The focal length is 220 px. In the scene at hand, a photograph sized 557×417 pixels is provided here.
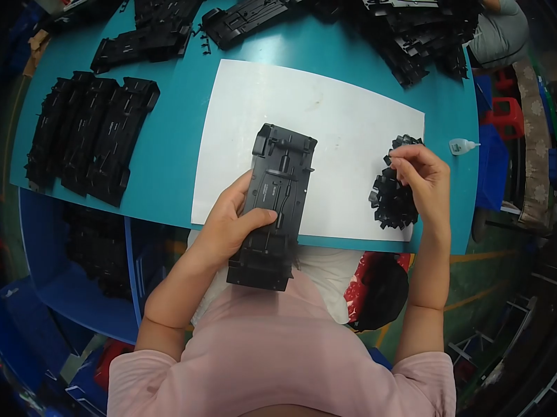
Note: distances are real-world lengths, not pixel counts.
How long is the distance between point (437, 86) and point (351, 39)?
0.734ft

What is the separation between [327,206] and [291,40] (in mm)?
282

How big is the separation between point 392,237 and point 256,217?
0.256 metres

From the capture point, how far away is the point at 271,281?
0.785 ft

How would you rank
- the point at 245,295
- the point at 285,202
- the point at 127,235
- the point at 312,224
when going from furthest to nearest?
1. the point at 127,235
2. the point at 245,295
3. the point at 312,224
4. the point at 285,202

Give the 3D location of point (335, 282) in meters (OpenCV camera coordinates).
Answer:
(0.120, 0.159, 0.429)

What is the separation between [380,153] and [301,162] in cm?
15.9

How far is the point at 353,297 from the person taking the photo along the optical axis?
64.0 centimetres

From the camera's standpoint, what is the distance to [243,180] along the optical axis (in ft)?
0.784

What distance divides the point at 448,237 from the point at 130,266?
24.95 inches

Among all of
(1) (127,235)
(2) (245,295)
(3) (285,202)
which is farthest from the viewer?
(1) (127,235)

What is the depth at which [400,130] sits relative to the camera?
1.054 ft

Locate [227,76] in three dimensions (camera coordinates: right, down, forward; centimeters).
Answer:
(-7.7, -19.5, 27.0)

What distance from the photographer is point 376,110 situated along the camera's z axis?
31.0 cm

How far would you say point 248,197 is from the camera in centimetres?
23.6

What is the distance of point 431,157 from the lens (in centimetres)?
21.7

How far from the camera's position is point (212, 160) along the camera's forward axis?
280 mm

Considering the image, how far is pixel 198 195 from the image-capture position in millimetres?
283

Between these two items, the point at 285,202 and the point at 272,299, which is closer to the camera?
the point at 285,202

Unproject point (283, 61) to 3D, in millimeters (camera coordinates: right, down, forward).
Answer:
(6, -229, 279)

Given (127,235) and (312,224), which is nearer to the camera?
(312,224)

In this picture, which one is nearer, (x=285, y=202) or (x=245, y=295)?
(x=285, y=202)

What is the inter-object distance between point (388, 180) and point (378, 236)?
9.5cm
